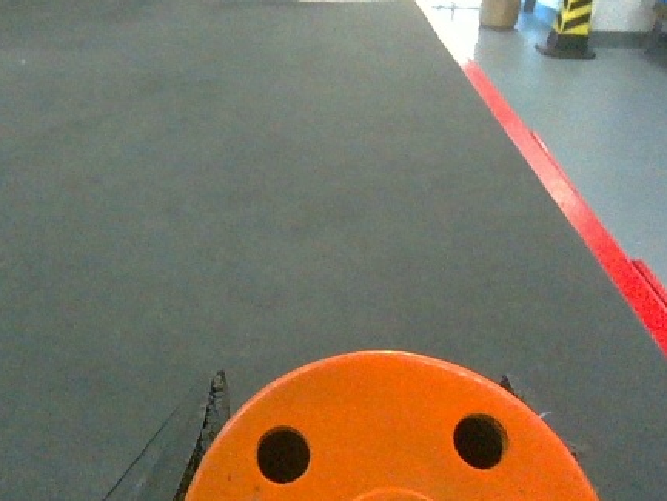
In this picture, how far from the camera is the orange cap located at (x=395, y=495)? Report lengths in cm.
6

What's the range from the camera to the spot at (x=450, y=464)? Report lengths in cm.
7

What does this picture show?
It shows a dark grey flat surface with a red strip along its right side, seen from behind a round orange part with holes in it.

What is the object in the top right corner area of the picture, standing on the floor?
It is a post or stand with black and yellow diagonal stripes on a dark base.

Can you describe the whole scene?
A round orange part with dark holes fills the bottom of the view, with dark pointed pieces sticking out beside it. Beyond it is a broad, empty dark grey surface bordered on the right by a red strip. Past the strip is a smooth grey-blue floor with a black and yellow striped post and a brownish object in the background.

